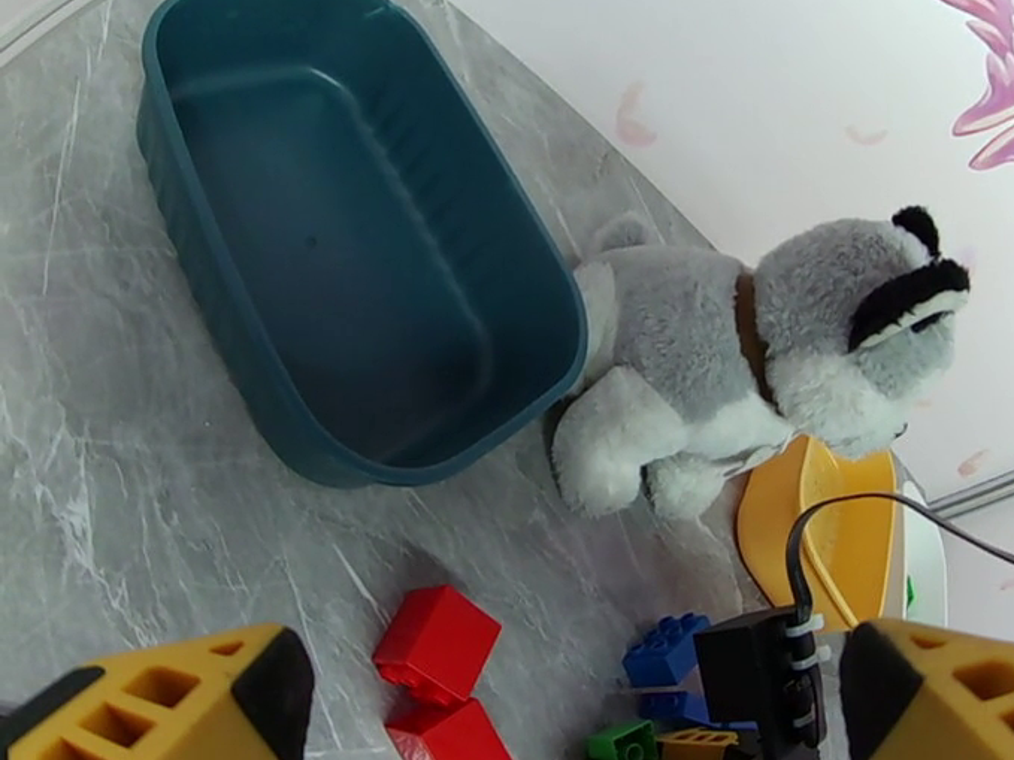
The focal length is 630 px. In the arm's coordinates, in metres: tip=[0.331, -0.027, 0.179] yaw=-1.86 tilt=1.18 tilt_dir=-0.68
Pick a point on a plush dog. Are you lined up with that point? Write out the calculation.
Plush dog: pixel (716, 351)
Where the gripper would land if it went straight down: (271, 654)
Offset right in the picture ≈ 0.143 m
Offset up in the picture ≈ 0.147 m
Picture right, in the arm's axes = (cos(yaw), sin(yaw)) = (cos(-1.86), sin(-1.86)) = (-0.285, -0.958)
Picture up, in the arm's axes = (-sin(yaw), cos(yaw)) = (0.958, -0.285)
Move = offset right × picture right + offset up × picture up = 0.143 × (-0.285, -0.958) + 0.147 × (0.958, -0.285) = (0.100, -0.179) m
New position = tip + move = (0.331, -0.027) + (0.100, -0.179) = (0.431, -0.206) m
Distance to move = √(0.100² + (-0.179)²) = 0.205 m
Lined up (within 0.02 m)? 0.205 ≥ 0.02, so no
